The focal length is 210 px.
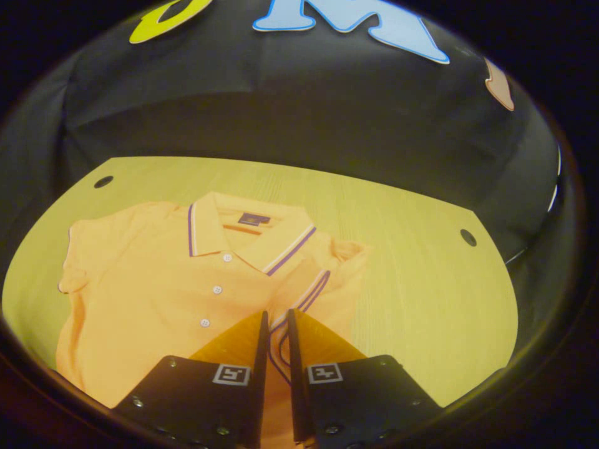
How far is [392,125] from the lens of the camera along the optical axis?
310 millimetres

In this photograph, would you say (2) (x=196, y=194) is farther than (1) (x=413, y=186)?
No

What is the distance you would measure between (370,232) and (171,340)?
0.988 feet

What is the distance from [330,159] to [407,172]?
0.599 ft

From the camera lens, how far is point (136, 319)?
12.6 cm

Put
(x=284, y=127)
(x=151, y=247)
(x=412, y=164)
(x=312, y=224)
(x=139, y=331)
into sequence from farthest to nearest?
(x=412, y=164) > (x=284, y=127) > (x=312, y=224) > (x=151, y=247) > (x=139, y=331)

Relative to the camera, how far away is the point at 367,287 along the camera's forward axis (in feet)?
0.71

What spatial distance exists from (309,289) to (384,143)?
343 millimetres

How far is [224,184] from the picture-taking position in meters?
0.33

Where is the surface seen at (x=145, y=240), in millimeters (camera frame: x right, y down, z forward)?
(-188, 21, 189)

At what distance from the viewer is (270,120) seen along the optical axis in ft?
1.07

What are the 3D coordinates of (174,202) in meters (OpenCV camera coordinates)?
(-0.198, -0.042, 0.270)

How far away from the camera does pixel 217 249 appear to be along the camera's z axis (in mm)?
214

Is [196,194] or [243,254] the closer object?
[243,254]

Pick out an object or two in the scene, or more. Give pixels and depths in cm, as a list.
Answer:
- light wood-grain table (413,293): 21.6 cm

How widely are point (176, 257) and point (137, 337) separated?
0.387 ft

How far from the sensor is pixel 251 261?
0.696 ft

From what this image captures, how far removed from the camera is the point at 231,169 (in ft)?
1.20
